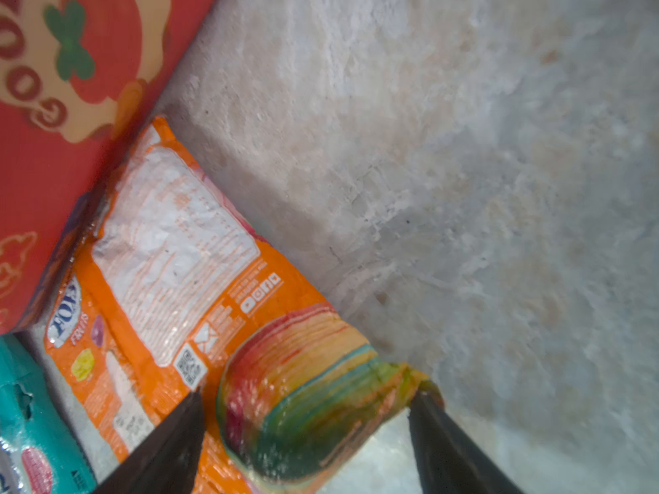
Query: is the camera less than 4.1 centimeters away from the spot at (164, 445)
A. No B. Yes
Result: A
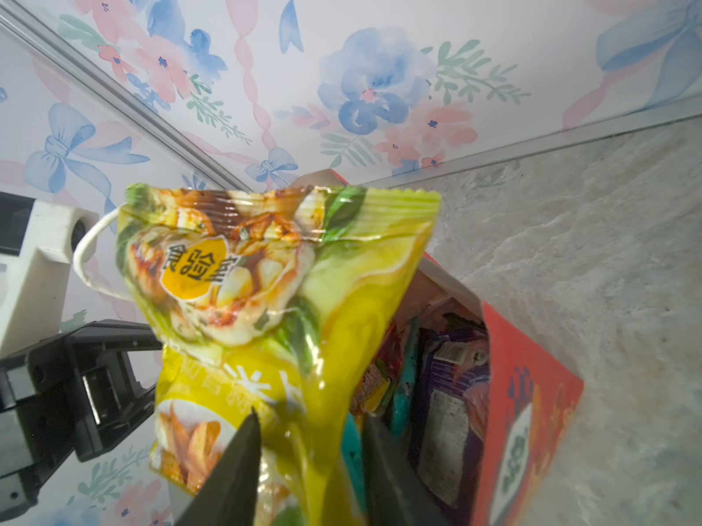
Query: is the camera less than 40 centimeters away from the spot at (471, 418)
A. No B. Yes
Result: B
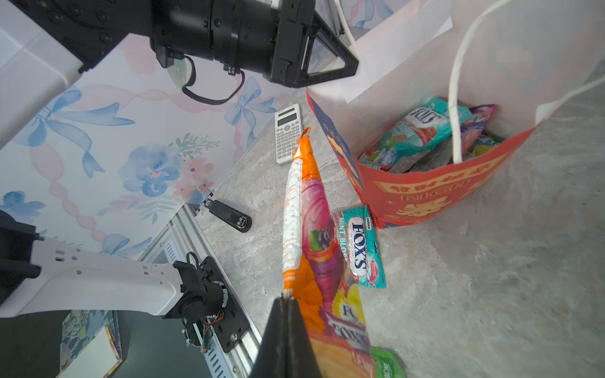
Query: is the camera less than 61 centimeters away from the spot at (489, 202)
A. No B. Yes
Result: B
